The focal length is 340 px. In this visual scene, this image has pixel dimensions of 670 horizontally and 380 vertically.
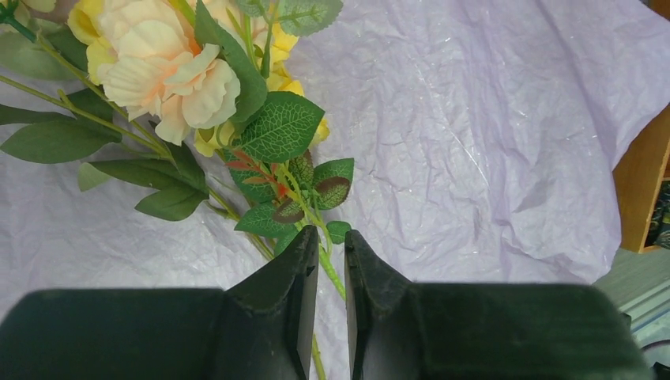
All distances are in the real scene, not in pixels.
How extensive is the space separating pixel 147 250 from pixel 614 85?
0.430 meters

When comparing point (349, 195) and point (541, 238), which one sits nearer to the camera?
point (349, 195)

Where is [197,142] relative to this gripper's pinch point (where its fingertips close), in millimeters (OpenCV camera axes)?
(-71, -44, 34)

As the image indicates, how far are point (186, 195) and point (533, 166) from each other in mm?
292

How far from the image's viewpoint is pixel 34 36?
163 mm

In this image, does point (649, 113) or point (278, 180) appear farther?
point (649, 113)

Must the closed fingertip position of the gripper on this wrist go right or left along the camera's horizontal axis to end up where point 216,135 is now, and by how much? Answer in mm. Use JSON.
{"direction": "left", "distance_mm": 51}

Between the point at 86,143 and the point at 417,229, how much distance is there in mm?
243

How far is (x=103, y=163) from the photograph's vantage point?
183 mm

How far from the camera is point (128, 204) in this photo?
0.200 metres

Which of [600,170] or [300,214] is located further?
[600,170]

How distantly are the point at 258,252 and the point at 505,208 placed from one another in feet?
0.737

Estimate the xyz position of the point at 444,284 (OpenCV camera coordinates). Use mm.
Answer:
(11, 9, 35)

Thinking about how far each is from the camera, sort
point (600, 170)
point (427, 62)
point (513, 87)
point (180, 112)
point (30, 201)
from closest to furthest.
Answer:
point (180, 112) < point (30, 201) < point (427, 62) < point (513, 87) < point (600, 170)

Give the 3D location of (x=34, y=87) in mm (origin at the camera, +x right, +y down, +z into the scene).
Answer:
(-154, -54, 173)

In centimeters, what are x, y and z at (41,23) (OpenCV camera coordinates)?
(-14.5, -8.4, 16.7)

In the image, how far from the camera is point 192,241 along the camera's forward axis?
221 mm

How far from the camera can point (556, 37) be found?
0.300 metres

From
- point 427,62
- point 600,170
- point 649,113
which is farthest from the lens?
point 649,113

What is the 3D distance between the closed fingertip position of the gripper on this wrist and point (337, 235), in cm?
9.6

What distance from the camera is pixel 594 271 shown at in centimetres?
33.3

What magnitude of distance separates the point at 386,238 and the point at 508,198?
12.2 cm

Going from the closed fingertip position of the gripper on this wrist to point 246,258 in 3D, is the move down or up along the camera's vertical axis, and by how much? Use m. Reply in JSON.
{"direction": "down", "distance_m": 0.028}

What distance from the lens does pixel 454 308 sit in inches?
1.27

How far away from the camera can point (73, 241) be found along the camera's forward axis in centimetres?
18.8

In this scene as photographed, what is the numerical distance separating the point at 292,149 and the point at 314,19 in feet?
0.183

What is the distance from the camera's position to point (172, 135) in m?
0.152
